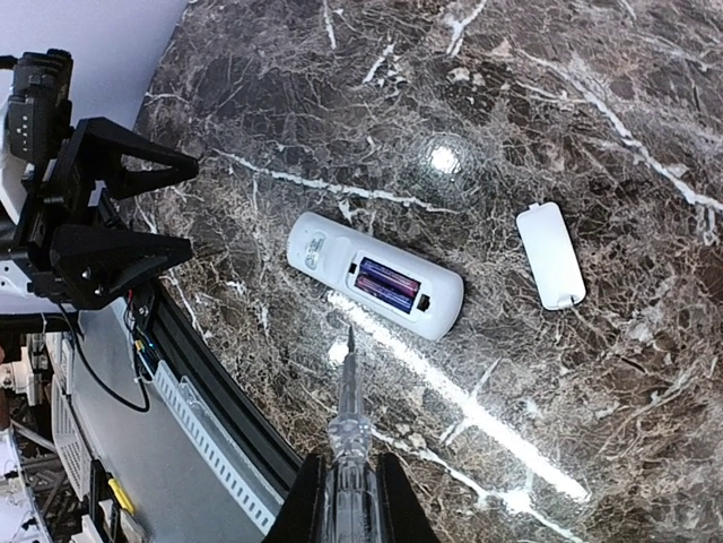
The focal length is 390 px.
- Which one's nearer, the white remote control at pixel <408, 289> or the detached white battery cover at pixel <540, 225>?
= detached white battery cover
- gripper aperture needed for the white remote control at pixel <408, 289> (meters)? No need to be exact.
= 0.04
- distance the detached white battery cover at pixel <540, 225> and the white remote control at pixel <408, 289>
I need it in meters. No need to be exact.
= 0.09
